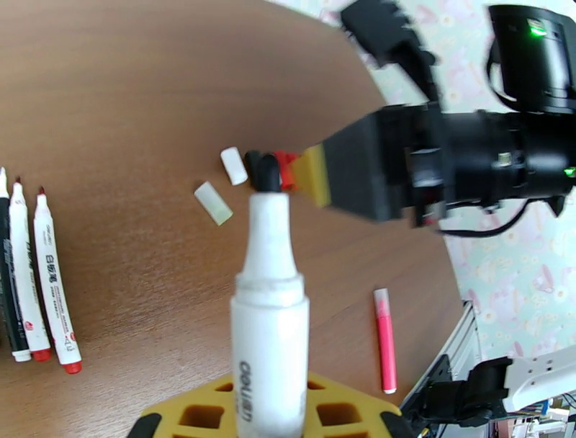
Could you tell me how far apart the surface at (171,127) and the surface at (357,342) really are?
29.2 centimeters
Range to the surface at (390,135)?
14.8 centimeters
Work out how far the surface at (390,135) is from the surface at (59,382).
25.9 centimeters
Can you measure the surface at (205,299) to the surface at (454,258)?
58.5 centimeters
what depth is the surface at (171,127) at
25.8 centimeters
